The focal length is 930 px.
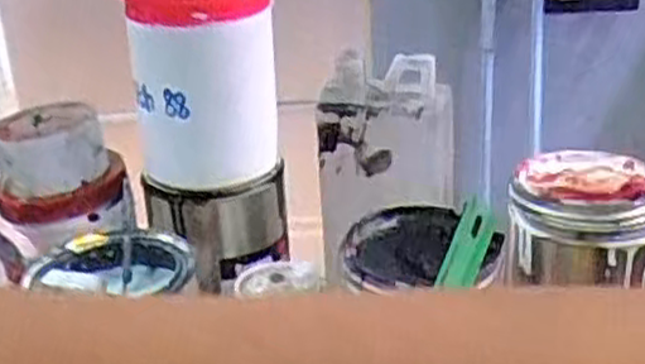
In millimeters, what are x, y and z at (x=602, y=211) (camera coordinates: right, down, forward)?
(186, 20, 633)

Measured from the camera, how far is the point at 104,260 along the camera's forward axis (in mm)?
644

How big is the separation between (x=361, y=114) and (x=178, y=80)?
133 mm

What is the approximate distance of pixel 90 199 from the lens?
680mm

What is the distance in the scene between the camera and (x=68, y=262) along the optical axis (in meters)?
0.629

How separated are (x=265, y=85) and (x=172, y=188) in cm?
10.2

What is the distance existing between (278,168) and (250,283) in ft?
0.314

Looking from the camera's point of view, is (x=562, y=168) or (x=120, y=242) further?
(x=562, y=168)

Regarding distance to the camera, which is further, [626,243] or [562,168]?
[562,168]

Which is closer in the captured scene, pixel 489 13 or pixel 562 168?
pixel 562 168

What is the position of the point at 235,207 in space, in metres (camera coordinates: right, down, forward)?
(-0.064, 0.019, 0.684)

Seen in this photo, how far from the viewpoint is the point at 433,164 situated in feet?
2.268

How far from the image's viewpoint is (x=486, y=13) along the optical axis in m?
2.006

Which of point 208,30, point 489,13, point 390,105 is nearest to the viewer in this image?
point 208,30

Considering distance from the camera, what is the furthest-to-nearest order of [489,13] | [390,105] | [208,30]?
[489,13] > [390,105] > [208,30]

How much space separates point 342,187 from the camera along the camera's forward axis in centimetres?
70.9

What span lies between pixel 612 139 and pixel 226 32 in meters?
1.954

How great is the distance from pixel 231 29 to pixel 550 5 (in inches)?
52.84

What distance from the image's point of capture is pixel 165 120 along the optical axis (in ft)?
2.103

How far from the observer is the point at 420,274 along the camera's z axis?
0.606m

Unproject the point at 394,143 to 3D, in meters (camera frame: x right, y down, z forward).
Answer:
(0.052, -0.028, 0.681)

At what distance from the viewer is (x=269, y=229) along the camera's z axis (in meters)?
0.699
